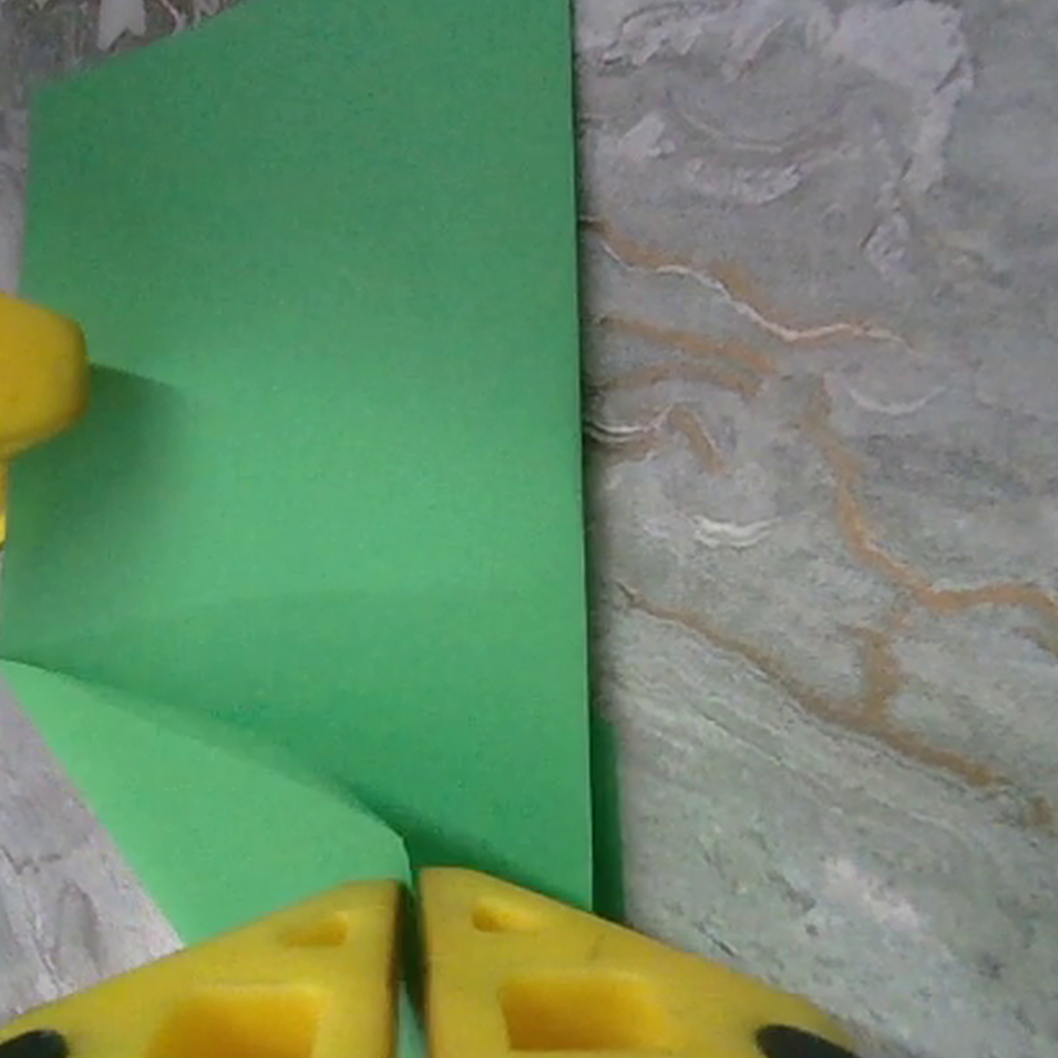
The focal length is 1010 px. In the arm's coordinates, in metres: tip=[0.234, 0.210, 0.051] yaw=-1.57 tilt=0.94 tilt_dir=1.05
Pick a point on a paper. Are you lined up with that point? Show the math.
Paper: at (289, 642)
Going straight down, the gripper lands at: (659, 833)
Gap right in the picture ≈ -0.059 m
Gap up in the picture ≈ 0.018 m
Picture right, in the arm's axes = (cos(yaw), sin(yaw)) = (cos(-1.57), sin(-1.57)) = (0.001, -1.000)
Picture up, in the arm's axes = (-sin(yaw), cos(yaw)) = (1.000, 0.001)
Move = gap right × picture right + gap up × picture up = -0.059 × (0.001, -1.000) + 0.018 × (1.000, 0.001) = (0.018, 0.059) m
New position = tip + move = (0.234, 0.210) + (0.018, 0.059) = (0.252, 0.269) m
Length of the move = √(0.018² + 0.059²) = 0.062 m
Lined up (within 0.02 m)? 0.062 ≥ 0.02, so no
